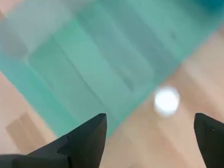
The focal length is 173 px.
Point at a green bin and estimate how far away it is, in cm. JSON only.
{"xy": [104, 51], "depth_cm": 27.2}
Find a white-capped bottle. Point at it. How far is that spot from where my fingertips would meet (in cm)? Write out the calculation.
Where the fingertips would meet: pixel (147, 118), depth ≈ 10.9 cm
White-capped bottle: pixel (165, 100), depth ≈ 25.7 cm
Forward = object depth - fingertip depth = 25.7 - 10.9 = 14.8 cm
Right of the fingertips ≈ 4.1 cm
Down from the fingertips ≈ -0.1 cm
Straight-line distance = sqrt(forward^2 + right^2 + down^2) = sqrt(14.8^2 + 4.1^2 + (-0.1)^2) = 15.4 cm
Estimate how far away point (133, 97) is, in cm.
25.8
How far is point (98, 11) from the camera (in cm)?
28.4
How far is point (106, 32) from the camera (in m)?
0.28
